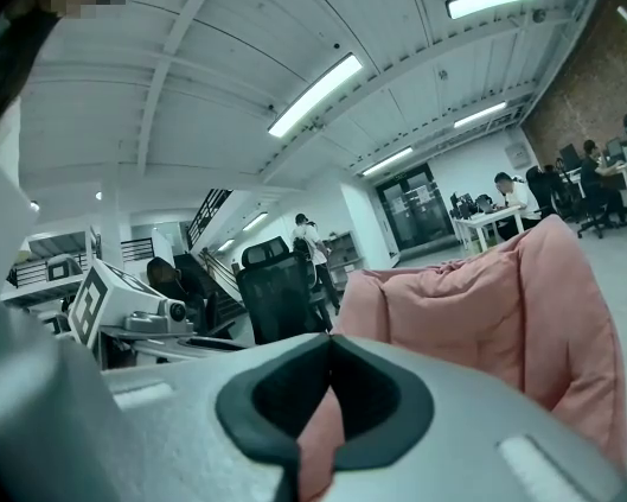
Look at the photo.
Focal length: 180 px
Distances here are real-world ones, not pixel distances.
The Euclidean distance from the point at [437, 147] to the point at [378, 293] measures 5.30 m.
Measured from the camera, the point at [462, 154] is 3.40 m away.
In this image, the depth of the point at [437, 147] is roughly 3.69 m.
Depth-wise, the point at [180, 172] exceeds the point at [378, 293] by 1.74 m.
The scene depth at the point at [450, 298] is 0.34 m.
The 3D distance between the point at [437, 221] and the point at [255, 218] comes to 5.08 m.
